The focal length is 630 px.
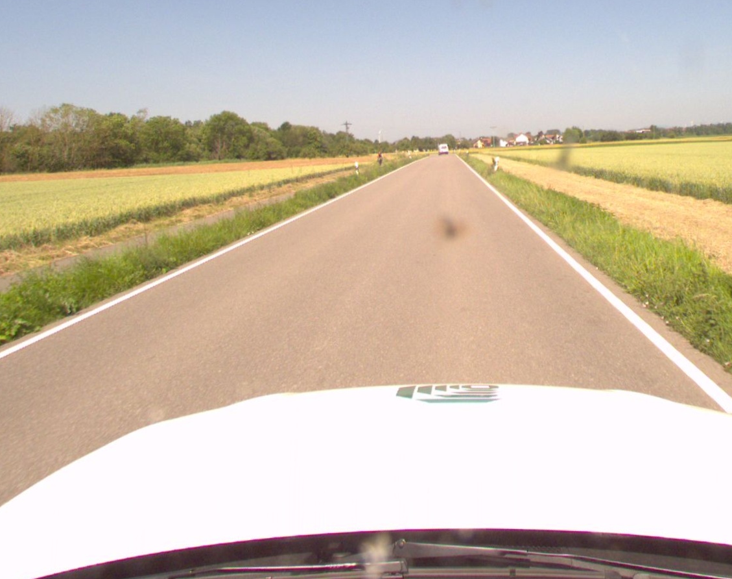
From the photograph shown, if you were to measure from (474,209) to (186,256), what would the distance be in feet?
24.2

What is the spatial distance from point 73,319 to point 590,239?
6.59m

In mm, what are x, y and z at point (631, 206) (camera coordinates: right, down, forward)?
(7449, -2190, 16880)

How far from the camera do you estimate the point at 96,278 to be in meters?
8.39

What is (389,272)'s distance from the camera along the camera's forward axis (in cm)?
795

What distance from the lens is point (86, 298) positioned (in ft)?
26.1

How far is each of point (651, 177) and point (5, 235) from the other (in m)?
21.3

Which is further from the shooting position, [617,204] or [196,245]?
[617,204]

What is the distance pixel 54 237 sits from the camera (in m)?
16.2

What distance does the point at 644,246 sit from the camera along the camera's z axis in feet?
24.7

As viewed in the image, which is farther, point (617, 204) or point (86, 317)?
point (617, 204)

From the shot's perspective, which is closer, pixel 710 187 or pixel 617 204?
pixel 617 204

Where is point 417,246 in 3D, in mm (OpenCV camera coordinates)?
(832, -665, 9895)

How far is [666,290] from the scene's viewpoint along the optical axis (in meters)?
5.50

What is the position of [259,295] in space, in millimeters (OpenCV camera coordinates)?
(-1149, 24, 7359)

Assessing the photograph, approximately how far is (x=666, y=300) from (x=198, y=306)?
15.5 ft

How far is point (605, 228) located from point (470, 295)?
11.1 feet

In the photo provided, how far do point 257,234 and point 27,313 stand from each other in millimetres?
6557

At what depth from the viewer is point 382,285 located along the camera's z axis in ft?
23.7

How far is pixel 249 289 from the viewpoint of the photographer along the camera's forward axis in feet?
25.4

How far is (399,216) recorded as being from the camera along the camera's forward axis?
1428cm

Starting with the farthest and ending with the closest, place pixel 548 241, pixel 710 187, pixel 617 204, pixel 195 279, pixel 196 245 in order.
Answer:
1. pixel 710 187
2. pixel 617 204
3. pixel 196 245
4. pixel 548 241
5. pixel 195 279

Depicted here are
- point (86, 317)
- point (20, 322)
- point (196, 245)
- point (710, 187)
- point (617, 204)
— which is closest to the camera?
point (20, 322)
